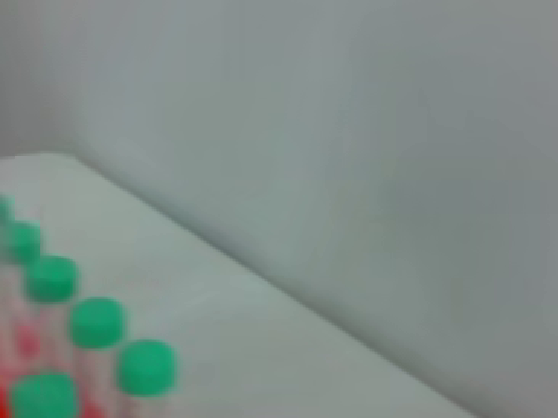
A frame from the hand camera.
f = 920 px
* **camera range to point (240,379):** 0.54 m
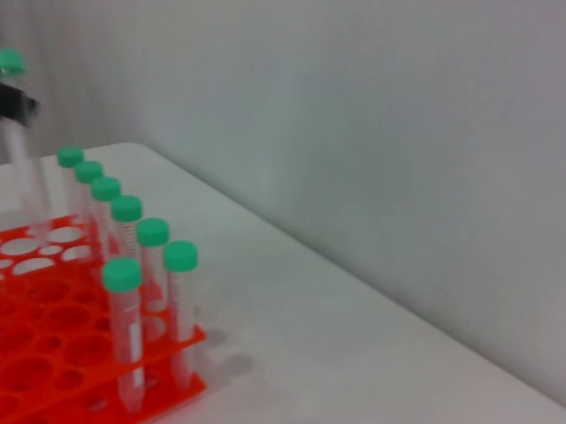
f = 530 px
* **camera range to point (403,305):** 0.52 m
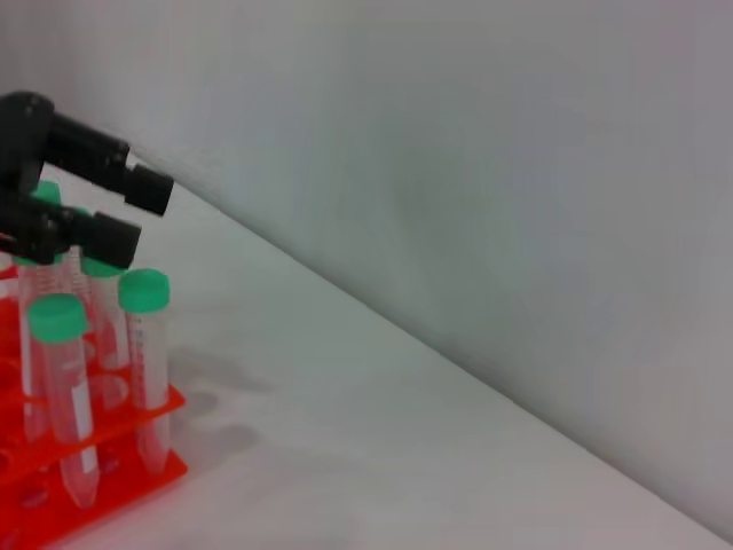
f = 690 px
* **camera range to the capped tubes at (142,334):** 0.32 m
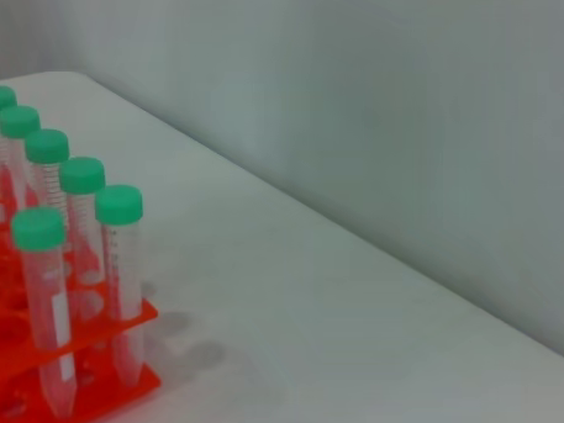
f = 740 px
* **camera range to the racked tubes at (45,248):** 0.34 m
